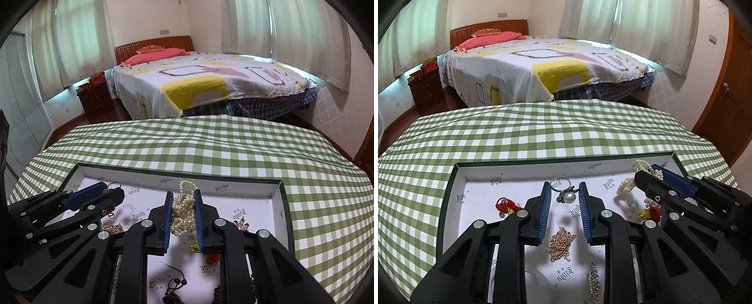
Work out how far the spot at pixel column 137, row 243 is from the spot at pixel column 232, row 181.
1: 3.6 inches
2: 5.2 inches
2
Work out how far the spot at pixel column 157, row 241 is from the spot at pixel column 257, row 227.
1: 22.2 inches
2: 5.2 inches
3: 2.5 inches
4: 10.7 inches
2
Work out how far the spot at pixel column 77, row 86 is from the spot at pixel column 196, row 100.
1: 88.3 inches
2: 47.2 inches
1
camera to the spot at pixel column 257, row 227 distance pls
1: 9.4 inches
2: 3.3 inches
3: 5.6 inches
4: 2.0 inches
3
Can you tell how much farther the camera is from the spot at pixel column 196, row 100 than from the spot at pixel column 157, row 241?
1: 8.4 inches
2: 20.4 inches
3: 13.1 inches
3
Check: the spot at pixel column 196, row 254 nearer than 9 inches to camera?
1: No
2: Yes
2
